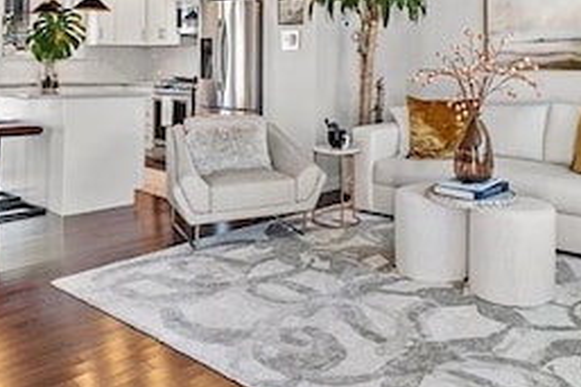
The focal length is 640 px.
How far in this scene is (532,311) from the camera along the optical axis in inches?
121

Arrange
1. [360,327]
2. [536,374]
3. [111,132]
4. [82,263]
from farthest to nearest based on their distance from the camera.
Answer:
[111,132]
[82,263]
[360,327]
[536,374]

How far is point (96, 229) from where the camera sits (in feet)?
15.9

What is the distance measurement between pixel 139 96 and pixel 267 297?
9.44 ft

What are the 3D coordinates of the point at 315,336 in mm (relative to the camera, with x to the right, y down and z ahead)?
(125, 596, 2896)

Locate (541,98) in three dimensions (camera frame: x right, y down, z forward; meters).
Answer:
(2.04, -0.76, 4.94)

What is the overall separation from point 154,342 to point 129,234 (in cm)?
184

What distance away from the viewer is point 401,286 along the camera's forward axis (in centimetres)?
345

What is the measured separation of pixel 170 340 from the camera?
2949 mm

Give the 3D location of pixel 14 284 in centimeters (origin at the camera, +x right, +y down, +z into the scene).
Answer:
(-145, 45, 377)

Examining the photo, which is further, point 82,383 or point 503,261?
point 503,261

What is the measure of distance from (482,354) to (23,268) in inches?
106

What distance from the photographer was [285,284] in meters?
3.54

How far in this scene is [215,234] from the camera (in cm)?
461

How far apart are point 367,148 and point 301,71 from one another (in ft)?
4.49

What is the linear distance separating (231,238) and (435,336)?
1.92 m

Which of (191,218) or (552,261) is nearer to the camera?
(552,261)

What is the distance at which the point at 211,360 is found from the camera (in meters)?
2.73

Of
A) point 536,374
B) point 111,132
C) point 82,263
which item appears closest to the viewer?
point 536,374

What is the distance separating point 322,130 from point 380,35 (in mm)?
1085

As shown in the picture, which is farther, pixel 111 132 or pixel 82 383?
pixel 111 132

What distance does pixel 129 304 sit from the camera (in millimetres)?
3373

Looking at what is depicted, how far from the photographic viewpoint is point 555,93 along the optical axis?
4.90 metres
